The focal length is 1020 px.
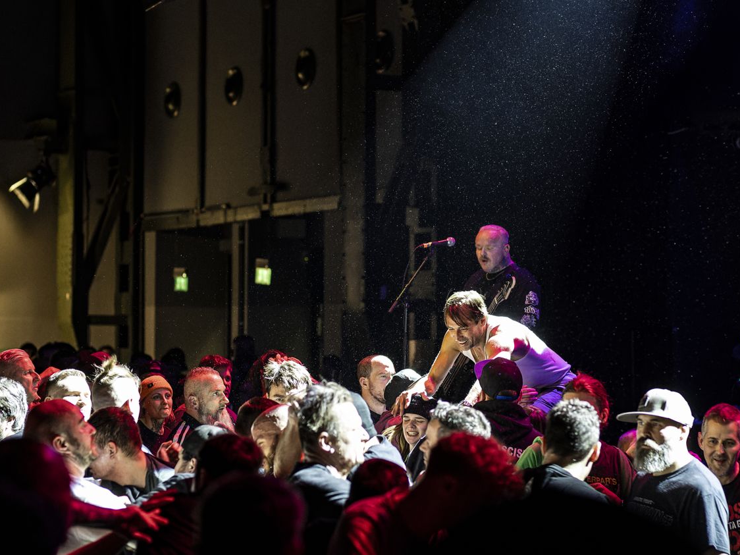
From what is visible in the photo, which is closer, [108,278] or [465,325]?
[465,325]

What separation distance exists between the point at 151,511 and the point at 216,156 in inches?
423

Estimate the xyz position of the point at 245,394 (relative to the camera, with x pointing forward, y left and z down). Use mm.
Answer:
(7320, 897, 843)

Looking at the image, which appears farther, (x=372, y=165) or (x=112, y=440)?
(x=372, y=165)

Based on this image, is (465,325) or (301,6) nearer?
(465,325)

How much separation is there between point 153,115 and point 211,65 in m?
1.73

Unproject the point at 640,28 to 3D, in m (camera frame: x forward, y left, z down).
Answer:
(9.22, -2.44, -2.24)

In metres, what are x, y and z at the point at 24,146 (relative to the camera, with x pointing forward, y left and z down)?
(15.29, 5.20, -1.97)

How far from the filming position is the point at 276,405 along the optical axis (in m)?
4.09

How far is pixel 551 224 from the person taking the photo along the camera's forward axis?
9.96 metres

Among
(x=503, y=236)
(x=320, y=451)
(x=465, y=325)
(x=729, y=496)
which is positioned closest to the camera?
(x=320, y=451)

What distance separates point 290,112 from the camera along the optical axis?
1178 centimetres

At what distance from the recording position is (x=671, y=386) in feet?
30.7

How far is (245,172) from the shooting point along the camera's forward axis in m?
12.7

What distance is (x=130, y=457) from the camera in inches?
153

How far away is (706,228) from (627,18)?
2067 mm

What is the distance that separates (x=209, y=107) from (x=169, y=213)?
172cm

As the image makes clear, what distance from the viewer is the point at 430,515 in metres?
2.47

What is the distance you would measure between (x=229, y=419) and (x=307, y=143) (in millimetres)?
6036

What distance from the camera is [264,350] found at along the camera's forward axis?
41.1ft

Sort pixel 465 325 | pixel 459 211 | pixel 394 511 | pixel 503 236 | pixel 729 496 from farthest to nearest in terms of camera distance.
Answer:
pixel 459 211, pixel 503 236, pixel 465 325, pixel 729 496, pixel 394 511

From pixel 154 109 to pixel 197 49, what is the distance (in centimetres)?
148

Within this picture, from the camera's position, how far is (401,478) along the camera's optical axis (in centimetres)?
283
